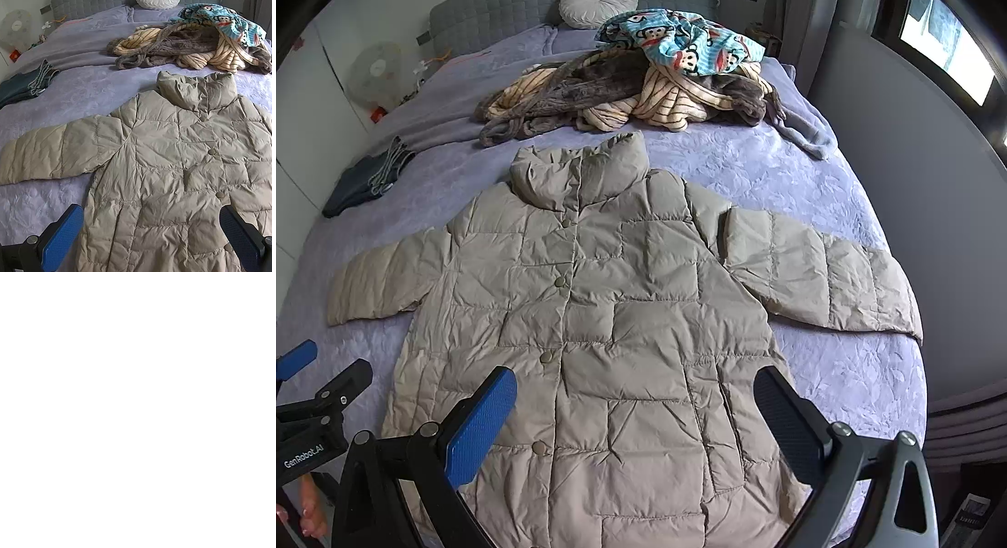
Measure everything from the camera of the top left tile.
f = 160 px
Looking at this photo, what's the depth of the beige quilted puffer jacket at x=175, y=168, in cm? 32.0 cm
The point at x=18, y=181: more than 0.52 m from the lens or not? Nope
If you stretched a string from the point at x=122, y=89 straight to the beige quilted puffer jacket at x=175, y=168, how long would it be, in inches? 12.3 in
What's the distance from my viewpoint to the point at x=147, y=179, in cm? 30.6 cm
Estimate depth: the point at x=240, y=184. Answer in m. 0.264 m
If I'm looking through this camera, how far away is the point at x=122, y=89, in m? 0.507 m
